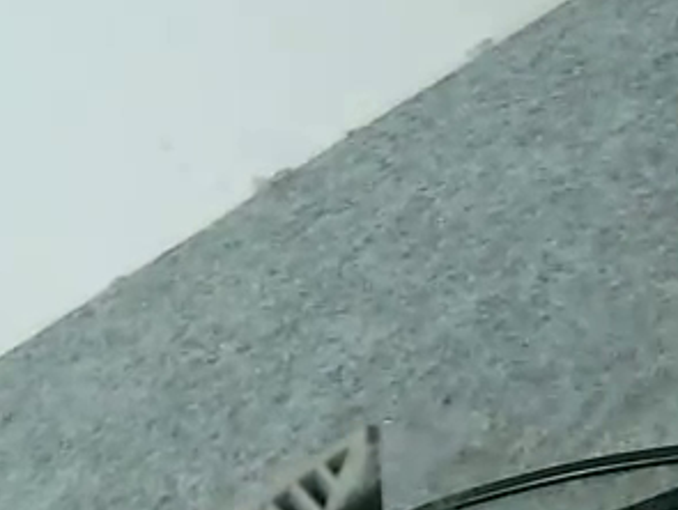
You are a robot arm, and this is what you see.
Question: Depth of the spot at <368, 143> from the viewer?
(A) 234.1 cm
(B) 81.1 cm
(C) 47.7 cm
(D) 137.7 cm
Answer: (C) 47.7 cm

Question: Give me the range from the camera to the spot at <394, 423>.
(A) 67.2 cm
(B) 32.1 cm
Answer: (B) 32.1 cm

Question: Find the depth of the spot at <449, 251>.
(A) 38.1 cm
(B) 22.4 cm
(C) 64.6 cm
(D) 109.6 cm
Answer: (A) 38.1 cm

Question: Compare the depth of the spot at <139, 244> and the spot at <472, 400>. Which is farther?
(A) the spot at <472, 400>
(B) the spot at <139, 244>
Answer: (B) the spot at <139, 244>

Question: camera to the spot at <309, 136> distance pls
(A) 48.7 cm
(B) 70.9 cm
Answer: (A) 48.7 cm

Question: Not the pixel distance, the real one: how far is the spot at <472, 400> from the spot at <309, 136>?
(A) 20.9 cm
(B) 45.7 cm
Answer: (A) 20.9 cm

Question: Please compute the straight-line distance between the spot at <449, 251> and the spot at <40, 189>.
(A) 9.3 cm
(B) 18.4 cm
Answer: (B) 18.4 cm

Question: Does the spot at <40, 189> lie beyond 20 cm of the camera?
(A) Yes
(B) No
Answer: (A) Yes

